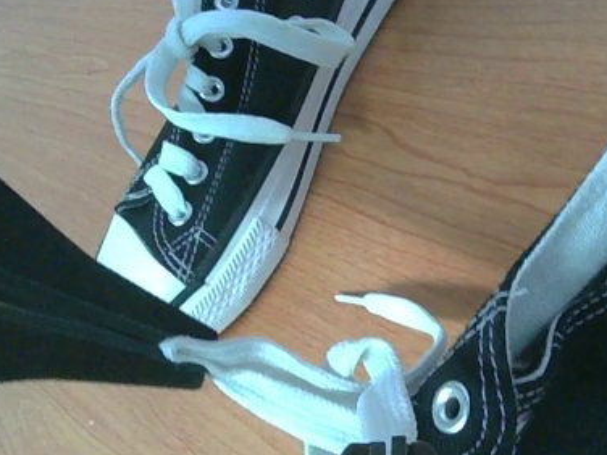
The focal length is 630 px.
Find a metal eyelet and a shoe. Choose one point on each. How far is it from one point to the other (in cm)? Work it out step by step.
Metal eyelet: pixel (452, 396), depth ≈ 12.2 cm
Shoe: pixel (273, 26), depth ≈ 21.1 cm
Difference across the image ≈ 11.4 cm
Depth difference = 21.1 − 12.2 = 8.9 cm
Distance = √(difference across the image² + depth difference²) = √(11.4² + 8.9²) = 14.5 cm
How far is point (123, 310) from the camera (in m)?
0.117
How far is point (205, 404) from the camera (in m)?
0.257
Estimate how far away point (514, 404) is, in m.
0.119
